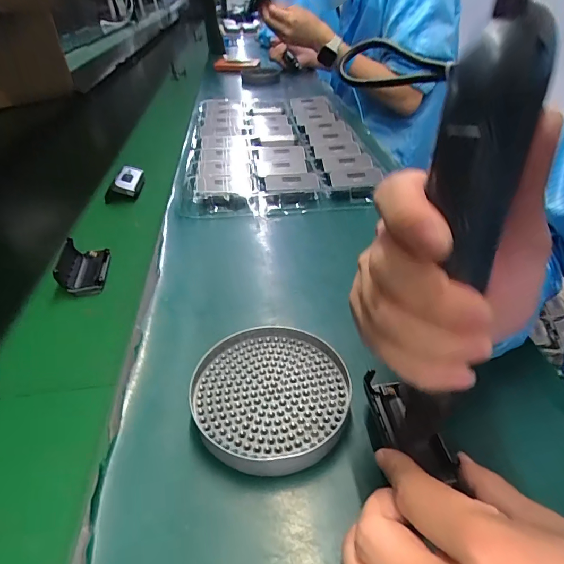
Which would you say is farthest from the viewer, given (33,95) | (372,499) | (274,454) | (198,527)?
(33,95)

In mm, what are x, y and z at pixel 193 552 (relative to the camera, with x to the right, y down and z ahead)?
(-49, 149, 218)

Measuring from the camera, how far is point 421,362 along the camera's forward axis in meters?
0.183

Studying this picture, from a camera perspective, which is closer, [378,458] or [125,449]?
[378,458]

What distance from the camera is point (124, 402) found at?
0.292 meters

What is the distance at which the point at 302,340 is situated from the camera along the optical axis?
0.328 m

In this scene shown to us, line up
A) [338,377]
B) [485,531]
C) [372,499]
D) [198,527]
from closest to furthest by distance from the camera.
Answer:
[485,531], [372,499], [198,527], [338,377]

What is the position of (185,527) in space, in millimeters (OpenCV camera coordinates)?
(-56, 141, 227)

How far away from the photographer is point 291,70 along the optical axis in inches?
45.13

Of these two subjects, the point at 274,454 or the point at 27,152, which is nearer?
the point at 274,454

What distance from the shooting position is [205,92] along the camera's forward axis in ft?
3.453

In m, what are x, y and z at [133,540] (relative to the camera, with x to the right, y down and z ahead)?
(-0.083, 0.144, 0.220)

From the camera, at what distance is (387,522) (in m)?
0.186

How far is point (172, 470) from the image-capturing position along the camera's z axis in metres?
0.258

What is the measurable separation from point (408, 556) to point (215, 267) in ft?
1.067

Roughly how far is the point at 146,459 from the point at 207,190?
14.31 inches

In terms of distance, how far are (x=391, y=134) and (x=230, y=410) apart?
0.852m

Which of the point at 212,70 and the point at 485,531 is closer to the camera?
the point at 485,531

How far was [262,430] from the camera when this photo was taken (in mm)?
266

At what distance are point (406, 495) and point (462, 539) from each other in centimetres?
3.3

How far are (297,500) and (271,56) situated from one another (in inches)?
50.06

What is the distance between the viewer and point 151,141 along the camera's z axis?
49.39 inches

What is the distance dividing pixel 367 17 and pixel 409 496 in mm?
999
